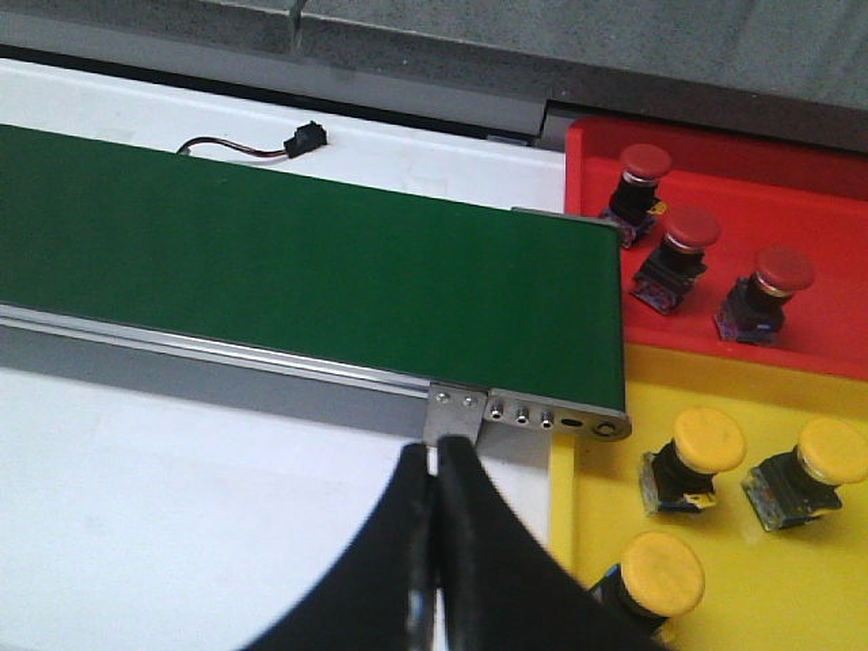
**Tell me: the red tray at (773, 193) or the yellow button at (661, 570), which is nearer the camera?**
the yellow button

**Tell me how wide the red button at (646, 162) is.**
3.7 cm

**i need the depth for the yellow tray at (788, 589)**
38.2 cm

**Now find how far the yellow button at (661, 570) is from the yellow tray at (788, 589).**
12.8 cm

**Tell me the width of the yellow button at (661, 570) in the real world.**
3.6 cm

